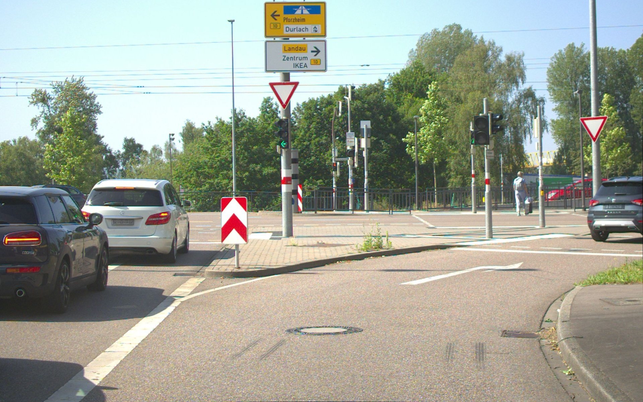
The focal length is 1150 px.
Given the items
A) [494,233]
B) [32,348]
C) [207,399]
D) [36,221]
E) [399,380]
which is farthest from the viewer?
[494,233]

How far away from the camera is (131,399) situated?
806 cm

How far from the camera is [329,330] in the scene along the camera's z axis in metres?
11.8

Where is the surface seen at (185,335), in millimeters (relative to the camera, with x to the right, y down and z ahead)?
(-1334, 1371, 11437)

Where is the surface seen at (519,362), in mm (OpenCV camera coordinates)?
(1689, 1383, 9667)

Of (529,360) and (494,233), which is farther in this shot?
(494,233)

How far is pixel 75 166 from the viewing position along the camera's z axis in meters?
73.4

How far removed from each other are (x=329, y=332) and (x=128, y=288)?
5392 mm

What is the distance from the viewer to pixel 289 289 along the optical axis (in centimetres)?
1638

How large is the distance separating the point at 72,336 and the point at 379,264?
974cm

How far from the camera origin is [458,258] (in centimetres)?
2240

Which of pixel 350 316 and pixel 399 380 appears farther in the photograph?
pixel 350 316

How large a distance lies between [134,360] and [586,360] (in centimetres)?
379

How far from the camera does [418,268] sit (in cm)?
1976

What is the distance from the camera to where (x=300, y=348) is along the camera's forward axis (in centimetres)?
1058

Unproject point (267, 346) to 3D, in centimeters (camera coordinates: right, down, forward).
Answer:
(-49, 138, 1065)

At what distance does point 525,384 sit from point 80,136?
66.9 meters

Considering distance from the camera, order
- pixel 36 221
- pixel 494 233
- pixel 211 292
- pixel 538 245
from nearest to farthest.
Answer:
pixel 36 221 → pixel 211 292 → pixel 538 245 → pixel 494 233

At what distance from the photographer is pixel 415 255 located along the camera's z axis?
77.0 ft

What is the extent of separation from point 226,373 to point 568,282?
30.9ft

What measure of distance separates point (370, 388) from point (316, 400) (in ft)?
2.16

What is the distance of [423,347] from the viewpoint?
10481mm

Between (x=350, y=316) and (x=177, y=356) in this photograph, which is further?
(x=350, y=316)
